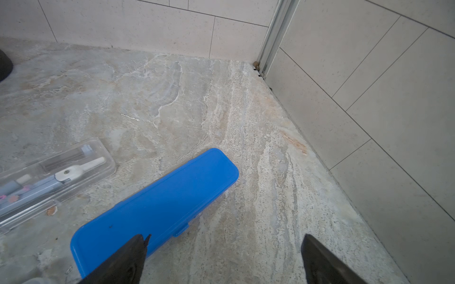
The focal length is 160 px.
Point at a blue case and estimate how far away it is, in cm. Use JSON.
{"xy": [158, 211], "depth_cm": 14.6}
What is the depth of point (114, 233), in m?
0.129
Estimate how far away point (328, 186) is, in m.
0.234
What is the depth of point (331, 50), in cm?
29.7
